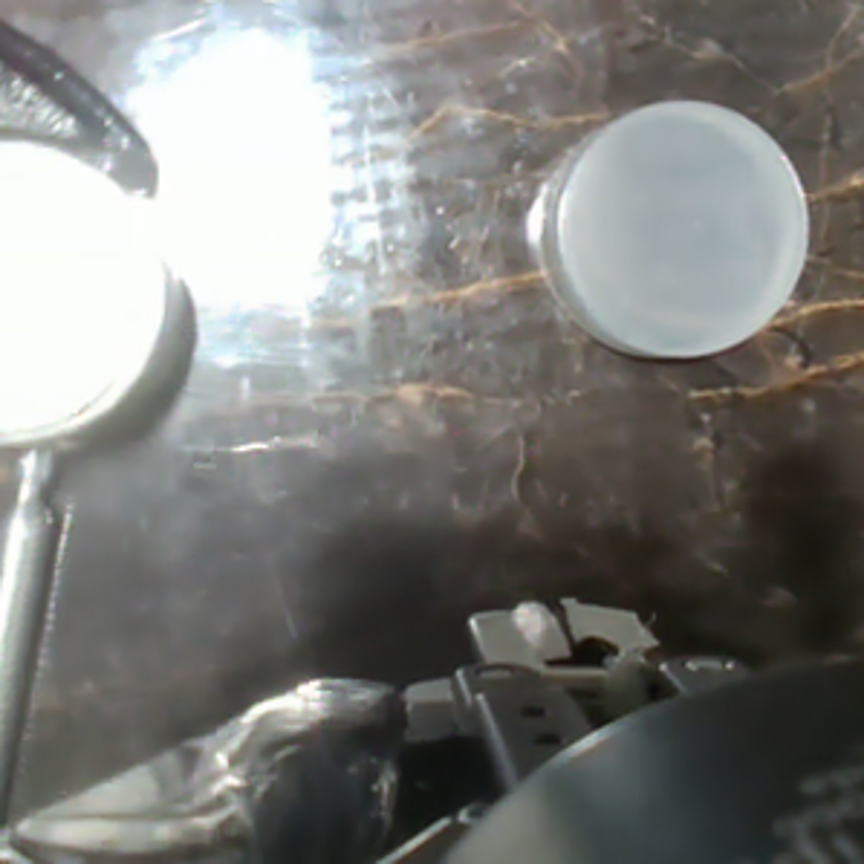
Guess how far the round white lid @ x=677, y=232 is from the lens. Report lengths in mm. about 334 millimetres
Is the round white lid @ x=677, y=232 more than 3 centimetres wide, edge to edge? yes
